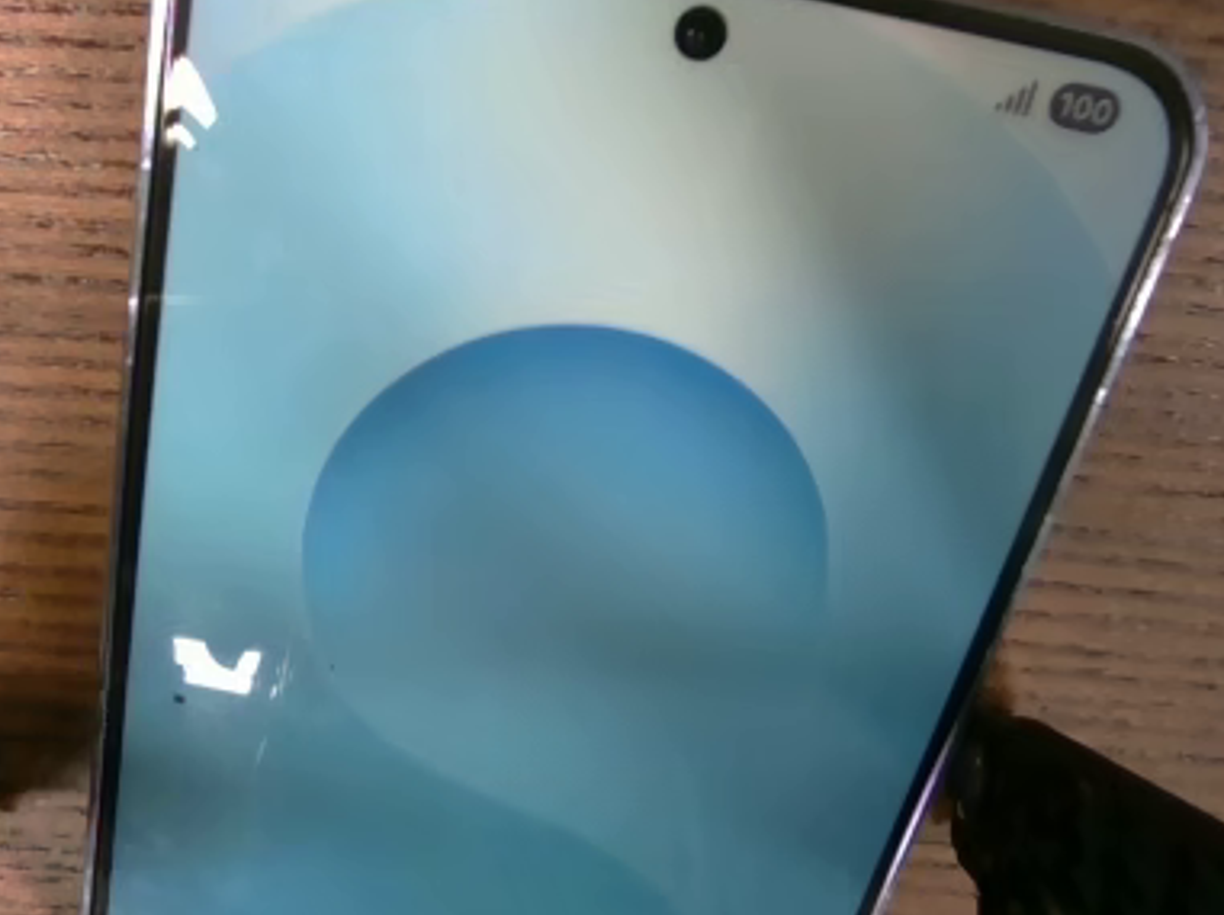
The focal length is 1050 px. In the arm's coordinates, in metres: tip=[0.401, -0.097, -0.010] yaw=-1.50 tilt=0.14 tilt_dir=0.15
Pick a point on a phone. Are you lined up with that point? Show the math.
Phone: at (656, 229)
Going straight down, the gripper lands at: (479, 767)
Gap right in the picture ≈ 0.013 m
Gap up in the picture ≈ 0.049 m
Picture right, in the arm's axes = (cos(yaw), sin(yaw)) = (cos(-1.50), sin(-1.50)) = (0.071, -0.997)
Picture up, in the arm's axes = (-sin(yaw), cos(yaw)) = (0.997, 0.071)
Move = gap right × picture right + gap up × picture up = 0.013 × (0.071, -0.997) + 0.049 × (0.997, 0.071) = (0.050, -0.009) m
Target = tip + move = (0.401, -0.097) + (0.050, -0.009) = (0.451, -0.106) m
Distance to move = √(0.050² + (-0.009)²) = 0.051 m
Lined up (within 0.02 m)? 0.051 ≥ 0.02, so no
